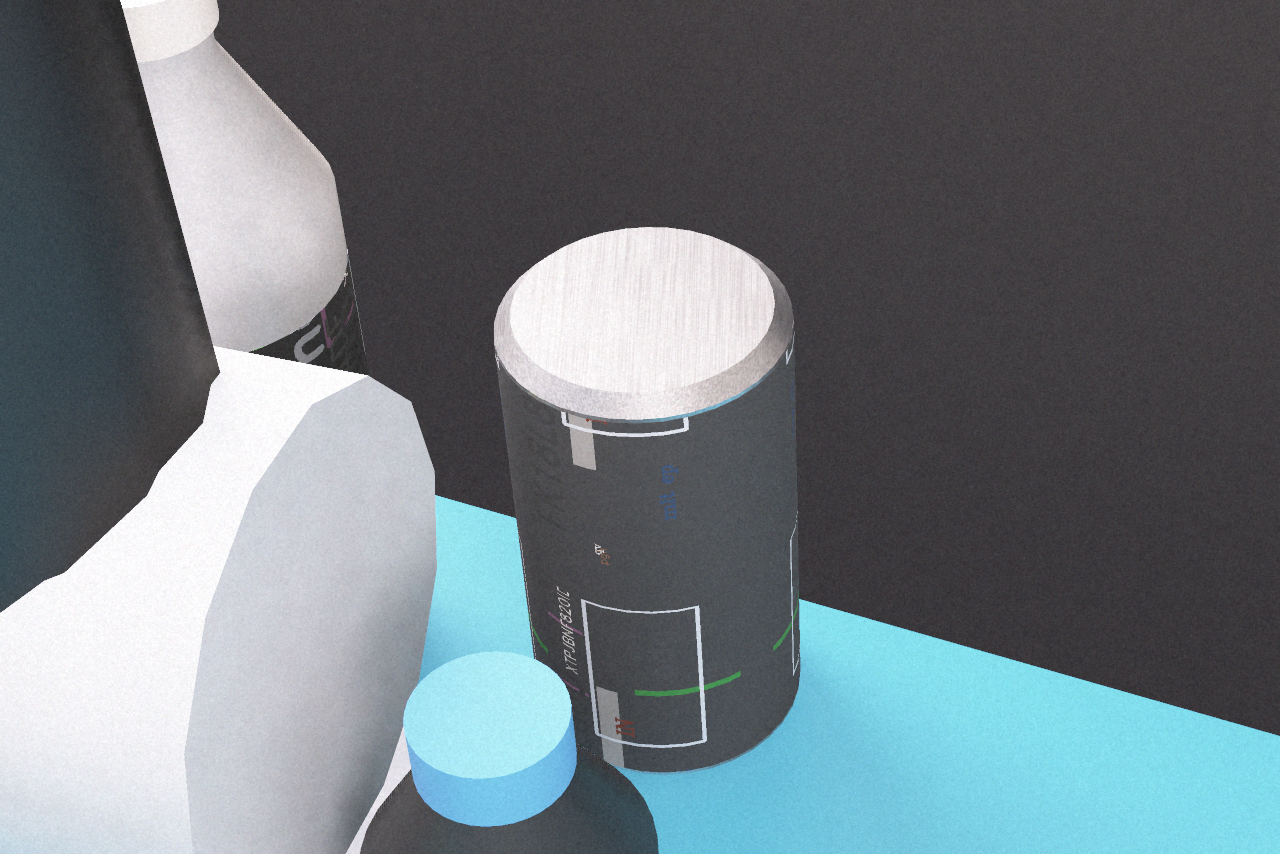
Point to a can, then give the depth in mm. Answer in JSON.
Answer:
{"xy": [657, 491], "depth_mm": 506}

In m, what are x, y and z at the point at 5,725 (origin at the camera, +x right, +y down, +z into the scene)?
(-0.111, 0.052, 0.411)

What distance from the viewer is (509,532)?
2.099 ft

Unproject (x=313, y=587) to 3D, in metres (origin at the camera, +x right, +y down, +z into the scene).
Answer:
(-0.061, 0.030, 0.438)

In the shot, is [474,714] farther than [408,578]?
No

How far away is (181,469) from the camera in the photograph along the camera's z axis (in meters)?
0.411

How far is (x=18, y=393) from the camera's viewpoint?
37.9cm

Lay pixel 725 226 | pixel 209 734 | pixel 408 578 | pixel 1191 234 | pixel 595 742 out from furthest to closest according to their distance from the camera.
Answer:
1. pixel 725 226
2. pixel 1191 234
3. pixel 595 742
4. pixel 408 578
5. pixel 209 734

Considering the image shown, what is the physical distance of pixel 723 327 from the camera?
0.507 metres

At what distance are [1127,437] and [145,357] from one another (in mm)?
661

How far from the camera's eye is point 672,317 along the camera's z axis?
511 mm

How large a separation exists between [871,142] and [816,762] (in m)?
0.430

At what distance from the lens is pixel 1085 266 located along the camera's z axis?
94.5 cm

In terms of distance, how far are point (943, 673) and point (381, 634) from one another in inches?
6.92

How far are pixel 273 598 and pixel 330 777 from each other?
56mm

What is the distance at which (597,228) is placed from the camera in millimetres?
1048

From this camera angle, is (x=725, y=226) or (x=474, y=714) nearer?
(x=474, y=714)

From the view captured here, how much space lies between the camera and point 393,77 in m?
1.043
